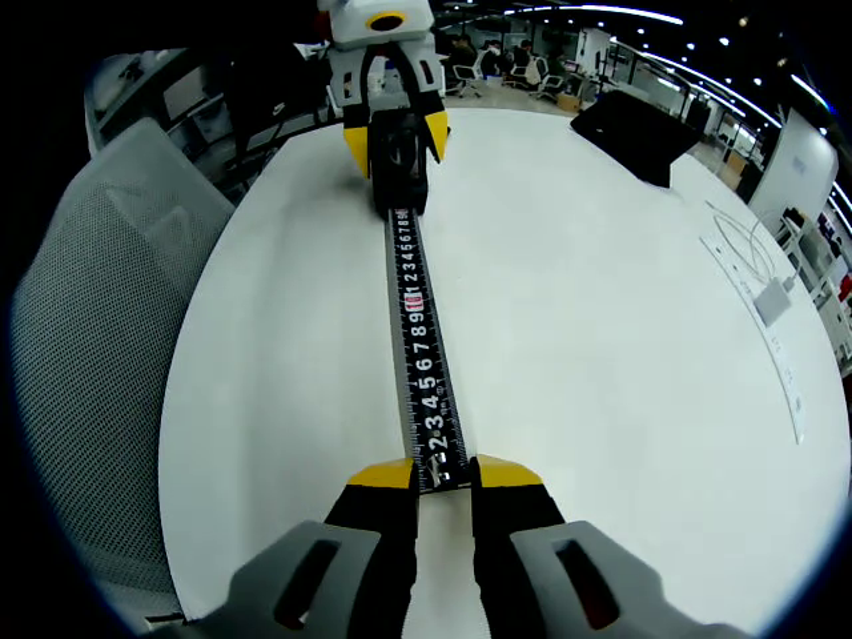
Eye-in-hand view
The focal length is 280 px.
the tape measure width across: 2.7cm
